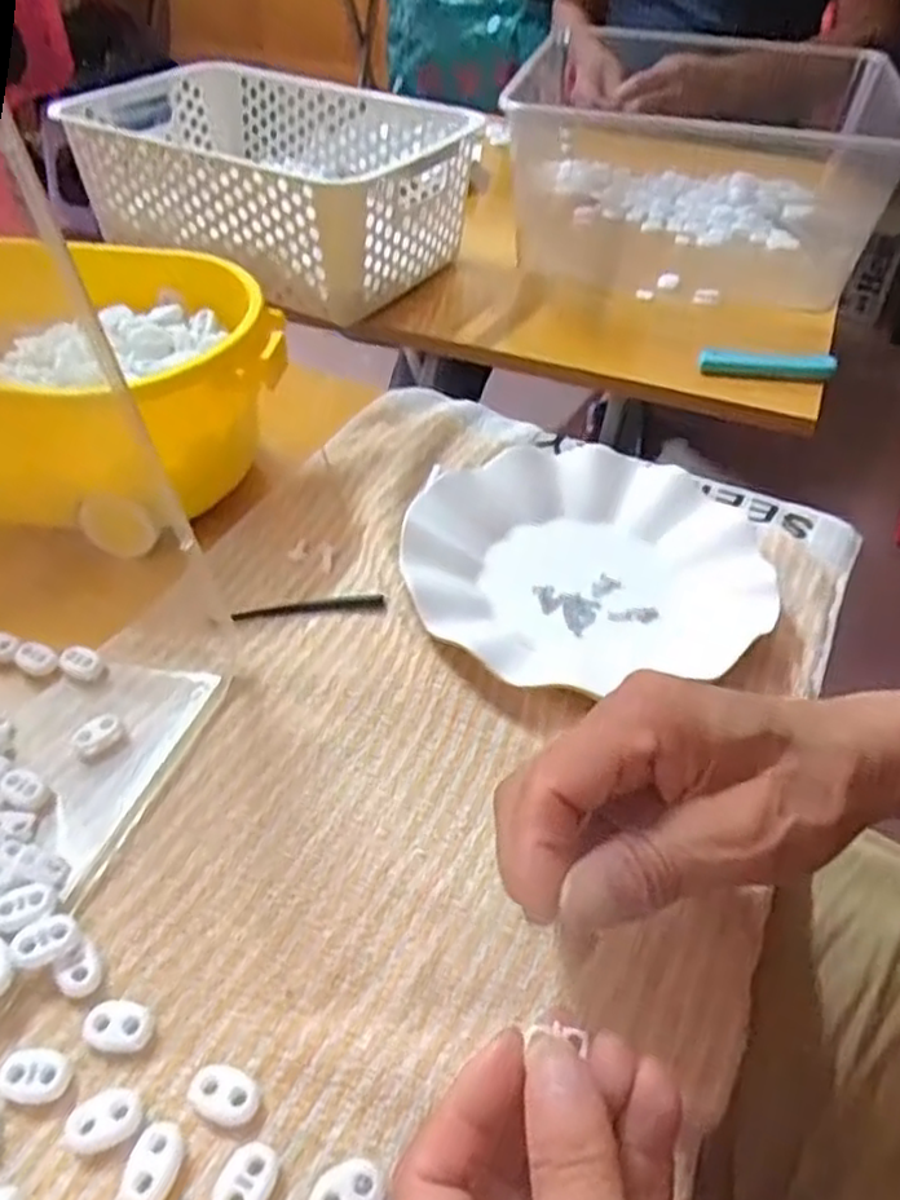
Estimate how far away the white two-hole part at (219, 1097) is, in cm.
27.6
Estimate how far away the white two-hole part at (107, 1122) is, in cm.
27.0
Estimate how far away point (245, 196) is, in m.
0.667
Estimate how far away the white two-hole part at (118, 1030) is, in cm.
29.0
